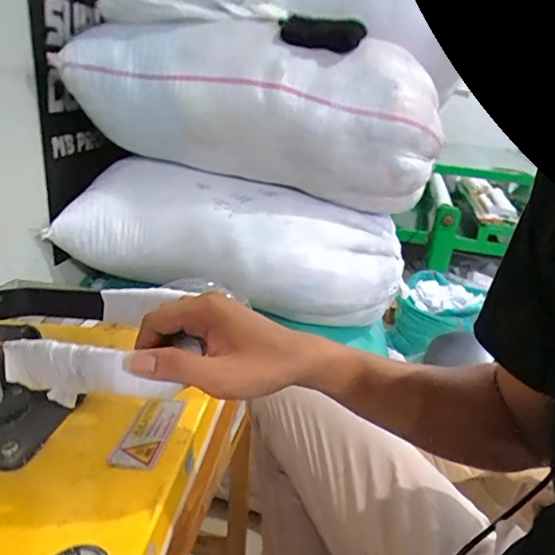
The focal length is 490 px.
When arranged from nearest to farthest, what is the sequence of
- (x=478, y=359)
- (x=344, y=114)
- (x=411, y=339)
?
(x=344, y=114), (x=478, y=359), (x=411, y=339)

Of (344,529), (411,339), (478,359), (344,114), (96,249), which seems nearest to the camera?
(344,529)

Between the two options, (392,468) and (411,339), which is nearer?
(392,468)

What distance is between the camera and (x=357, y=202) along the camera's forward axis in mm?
1188

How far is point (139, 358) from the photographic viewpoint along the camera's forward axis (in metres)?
0.33

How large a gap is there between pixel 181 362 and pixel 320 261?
2.990 ft

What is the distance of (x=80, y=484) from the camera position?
1.208ft

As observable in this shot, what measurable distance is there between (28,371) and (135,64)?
1023mm

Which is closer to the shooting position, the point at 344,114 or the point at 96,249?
the point at 344,114

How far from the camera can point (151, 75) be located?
3.898 feet

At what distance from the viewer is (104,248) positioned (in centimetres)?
123.6

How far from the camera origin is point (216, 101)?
1.11m

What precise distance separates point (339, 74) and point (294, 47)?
12.5 cm

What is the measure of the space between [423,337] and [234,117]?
157.3 centimetres

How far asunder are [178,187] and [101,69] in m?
0.32

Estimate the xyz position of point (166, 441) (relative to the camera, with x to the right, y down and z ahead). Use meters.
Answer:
(-0.096, 0.141, 0.419)

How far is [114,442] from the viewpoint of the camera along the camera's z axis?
415 mm

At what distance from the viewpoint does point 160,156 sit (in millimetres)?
1276

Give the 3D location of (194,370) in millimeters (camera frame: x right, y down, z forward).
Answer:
(-57, 64, 335)

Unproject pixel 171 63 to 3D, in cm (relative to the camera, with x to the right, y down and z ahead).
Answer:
(-26.2, -53.0, 120.6)

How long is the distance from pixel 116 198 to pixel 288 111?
0.48m

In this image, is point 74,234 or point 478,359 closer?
point 74,234

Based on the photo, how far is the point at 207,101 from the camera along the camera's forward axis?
43.44 inches
